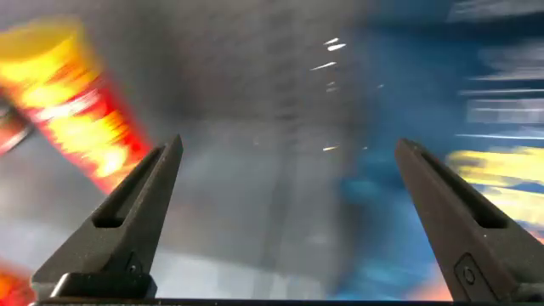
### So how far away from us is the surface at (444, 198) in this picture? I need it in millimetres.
87 millimetres.

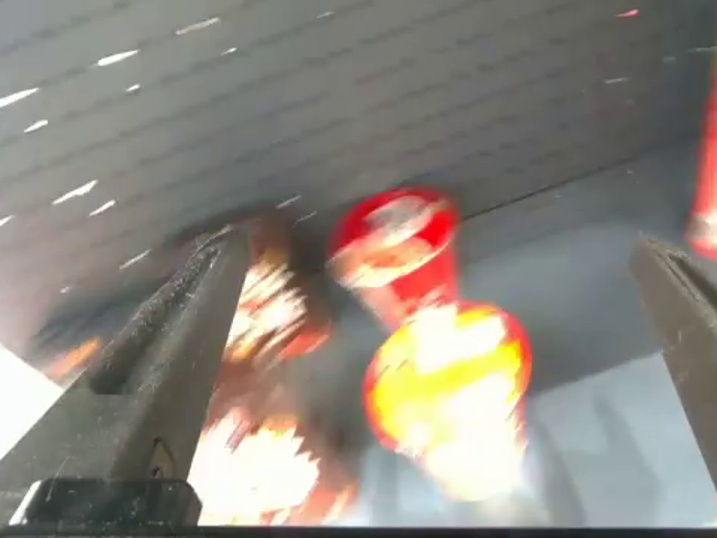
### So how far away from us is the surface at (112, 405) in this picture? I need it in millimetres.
77 millimetres.

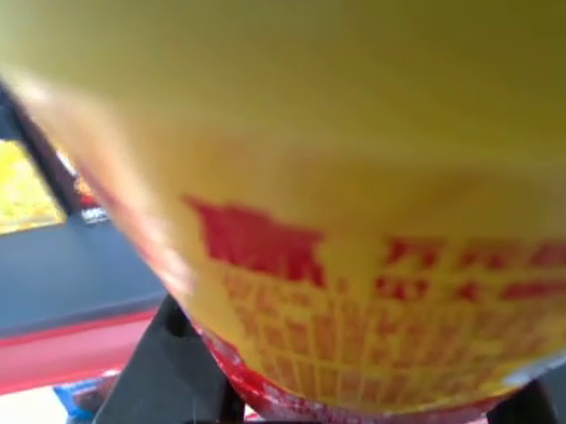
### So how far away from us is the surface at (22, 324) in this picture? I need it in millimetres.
328 millimetres.

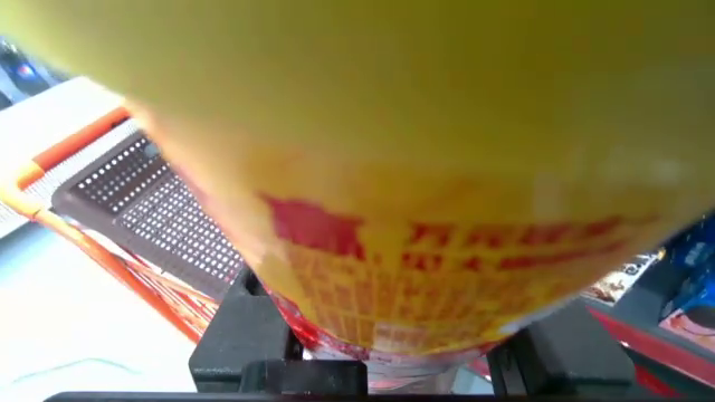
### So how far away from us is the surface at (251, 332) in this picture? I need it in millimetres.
75 millimetres.

